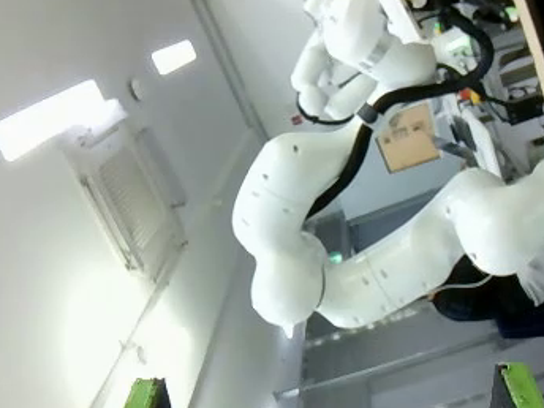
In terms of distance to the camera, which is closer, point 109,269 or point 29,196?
point 29,196

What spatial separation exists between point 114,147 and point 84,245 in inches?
26.33

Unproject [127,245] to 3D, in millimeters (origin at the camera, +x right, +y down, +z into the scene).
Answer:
(-749, 211, 2911)

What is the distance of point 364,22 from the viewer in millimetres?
780

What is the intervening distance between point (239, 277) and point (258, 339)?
48.3 cm

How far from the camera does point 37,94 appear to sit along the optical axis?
2.696m

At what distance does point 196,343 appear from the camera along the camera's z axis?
335.9 cm

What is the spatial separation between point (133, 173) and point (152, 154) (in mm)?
304

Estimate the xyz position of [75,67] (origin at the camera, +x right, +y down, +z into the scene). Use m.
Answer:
(-1.124, -0.789, 3.108)

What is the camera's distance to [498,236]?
748 millimetres

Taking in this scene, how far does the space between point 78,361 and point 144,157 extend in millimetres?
1414

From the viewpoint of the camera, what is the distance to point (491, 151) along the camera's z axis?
2438 mm

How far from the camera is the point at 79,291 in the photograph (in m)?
2.516

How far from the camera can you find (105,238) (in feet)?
9.364

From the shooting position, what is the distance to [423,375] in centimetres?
432.4

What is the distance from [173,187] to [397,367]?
2351 millimetres

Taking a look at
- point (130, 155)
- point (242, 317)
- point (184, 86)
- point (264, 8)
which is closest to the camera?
point (130, 155)

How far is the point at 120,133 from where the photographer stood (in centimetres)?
322.9

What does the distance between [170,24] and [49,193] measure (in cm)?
263.7

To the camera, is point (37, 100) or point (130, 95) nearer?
point (37, 100)

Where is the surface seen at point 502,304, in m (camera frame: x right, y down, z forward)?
(1.219, 0.523, 2.855)

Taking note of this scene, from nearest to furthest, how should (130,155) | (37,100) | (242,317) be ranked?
(37,100)
(130,155)
(242,317)

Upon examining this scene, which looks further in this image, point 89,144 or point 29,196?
point 89,144
